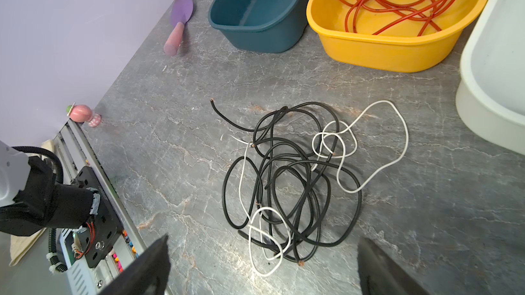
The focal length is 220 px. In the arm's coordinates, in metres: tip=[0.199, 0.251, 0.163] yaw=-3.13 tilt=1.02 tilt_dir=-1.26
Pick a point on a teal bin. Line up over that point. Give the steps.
Teal bin: pixel (257, 9)
Spot straight below the gripper: (325, 248)
Gap right in the picture ≈ -0.074 m
Gap up in the picture ≈ 0.377 m
Picture right, in the arm's axes = (cos(yaw), sin(yaw)) = (cos(-3.13), sin(-3.13)) = (-1.000, -0.012)
Picture up, in the arm's axes = (-sin(yaw), cos(yaw)) = (0.012, -1.000)
Move = gap right × picture right + gap up × picture up = -0.074 × (-1.000, -0.012) + 0.377 × (0.012, -1.000) = (0.079, -0.376) m
Goal = tip + move = (0.199, 0.251) + (0.079, -0.376) = (0.278, -0.125) m
Length of the move = √(0.079² + (-0.376)²) = 0.384 m
Lined up before moving (within 0.02 m)? 0.384 ≥ 0.02, so no
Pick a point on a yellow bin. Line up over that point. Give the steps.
Yellow bin: pixel (395, 50)
Spot straight below the gripper: (325, 248)
Gap right in the picture ≈ 0.099 m
Gap up in the picture ≈ 0.162 m
Picture right, in the arm's axes = (cos(yaw), sin(yaw)) = (cos(-3.13), sin(-3.13)) = (-1.000, -0.012)
Picture up, in the arm's axes = (-sin(yaw), cos(yaw)) = (0.012, -1.000)
Move = gap right × picture right + gap up × picture up = 0.099 × (-1.000, -0.012) + 0.162 × (0.012, -1.000) = (-0.097, -0.163) m
Goal = tip + move = (0.199, 0.251) + (-0.097, -0.163) = (0.102, 0.088) m
Length of the move = √((-0.097)² + (-0.163)²) = 0.190 m
Lined up before moving (within 0.02 m)? 0.190 ≥ 0.02, so no
